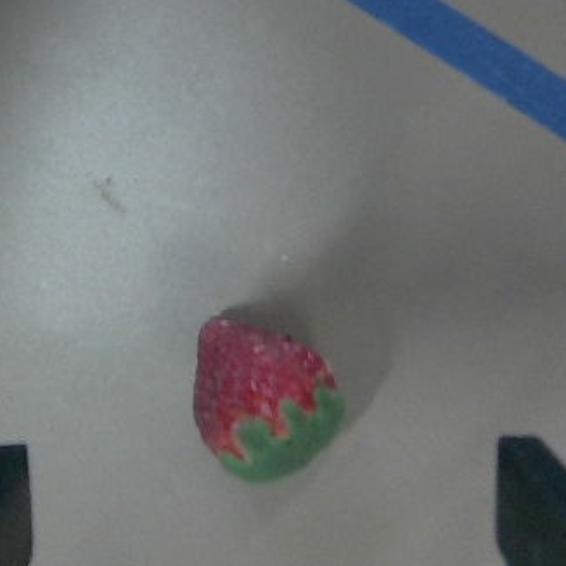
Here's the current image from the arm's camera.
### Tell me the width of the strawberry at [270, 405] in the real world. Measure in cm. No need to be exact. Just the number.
3

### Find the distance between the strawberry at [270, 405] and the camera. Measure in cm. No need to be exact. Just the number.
16

